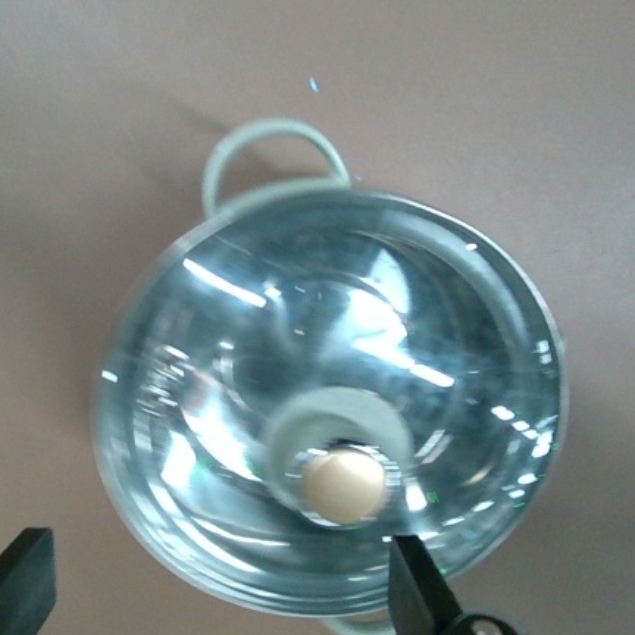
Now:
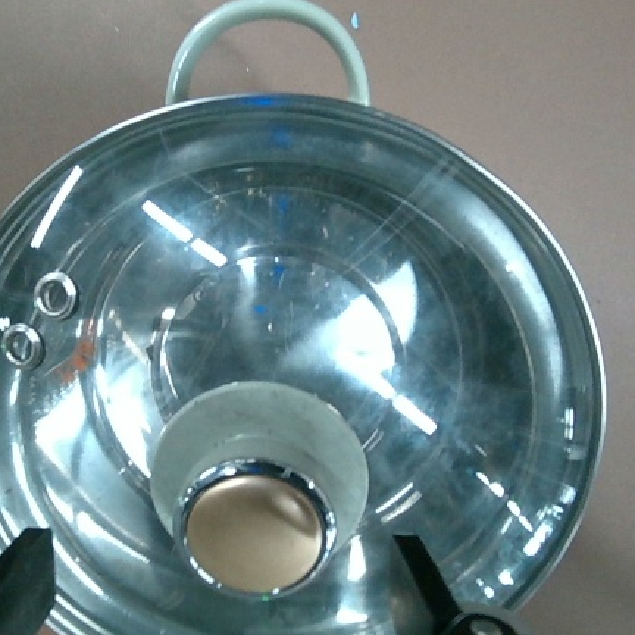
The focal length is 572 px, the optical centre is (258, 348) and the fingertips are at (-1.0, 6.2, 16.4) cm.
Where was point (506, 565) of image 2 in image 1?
[522, 470]
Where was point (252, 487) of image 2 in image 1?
[333, 457]
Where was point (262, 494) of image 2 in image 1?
[343, 464]
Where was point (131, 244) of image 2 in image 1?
[194, 302]
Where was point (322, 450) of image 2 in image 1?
[373, 423]
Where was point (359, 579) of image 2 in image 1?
[416, 508]
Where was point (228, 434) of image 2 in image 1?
[309, 427]
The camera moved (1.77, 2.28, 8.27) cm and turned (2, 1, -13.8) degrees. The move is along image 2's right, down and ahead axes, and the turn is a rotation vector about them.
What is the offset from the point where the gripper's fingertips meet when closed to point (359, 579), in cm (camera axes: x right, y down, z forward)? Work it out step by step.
Same point in image 1: (416, 508)
Lens distortion: small, but the point shifts too little to triangulate reliably
Depth: about 22.9 cm
Right of the camera = (x - centre x) * depth / focal length = (359 - 258) * 22.9 / 572 = 4.0 cm
Down from the camera = (y - centre y) * depth / focal length = (579 - 348) * 22.9 / 572 = 9.2 cm
From the fingertips = (right, down, depth) - fingertips = (4.0, 9.2, 22.9) - (-1.0, 6.2, 16.4) = (5.0, 3.0, 6.5) cm
Between the fingers? no
